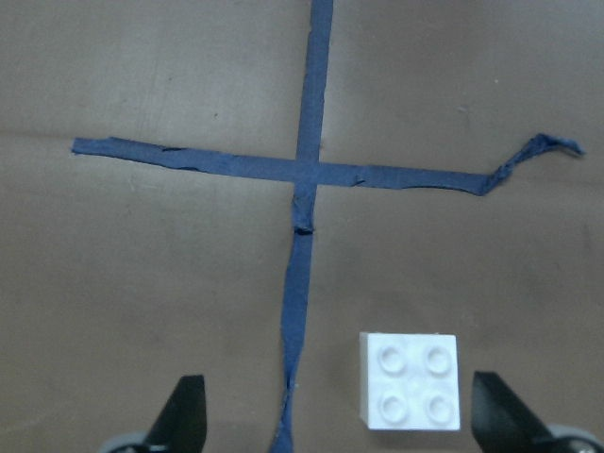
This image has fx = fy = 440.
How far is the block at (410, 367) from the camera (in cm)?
14.8
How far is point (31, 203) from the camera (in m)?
0.19
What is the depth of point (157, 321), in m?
0.18
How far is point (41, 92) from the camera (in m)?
0.20
